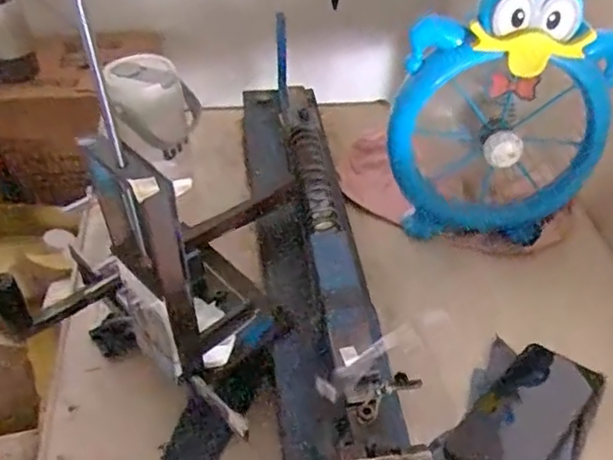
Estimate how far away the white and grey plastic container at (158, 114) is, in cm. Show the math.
Endpoints: (165, 57), (165, 160)
Real size ≈ 11.3 cm
Size in the image = 160 - 57 = 103 px
Focal length ≈ 600 px
Distance = focal length * real size / size in the image = 600 * 11.3 / 103 = 65.8 cm
